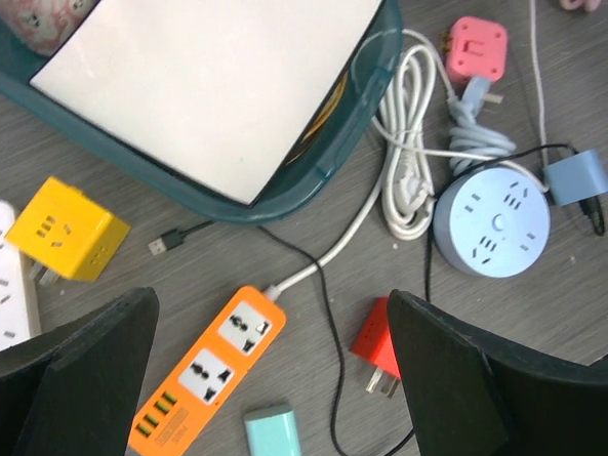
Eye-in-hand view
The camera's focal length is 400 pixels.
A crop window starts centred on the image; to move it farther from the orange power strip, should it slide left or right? right
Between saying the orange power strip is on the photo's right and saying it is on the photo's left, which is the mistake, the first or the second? the first
